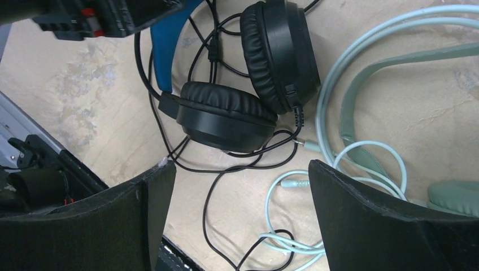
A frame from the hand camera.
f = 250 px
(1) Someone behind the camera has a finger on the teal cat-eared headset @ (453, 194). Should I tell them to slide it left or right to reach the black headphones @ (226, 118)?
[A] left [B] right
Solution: A
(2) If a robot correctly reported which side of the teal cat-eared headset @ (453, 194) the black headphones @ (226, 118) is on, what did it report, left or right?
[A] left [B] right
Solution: A
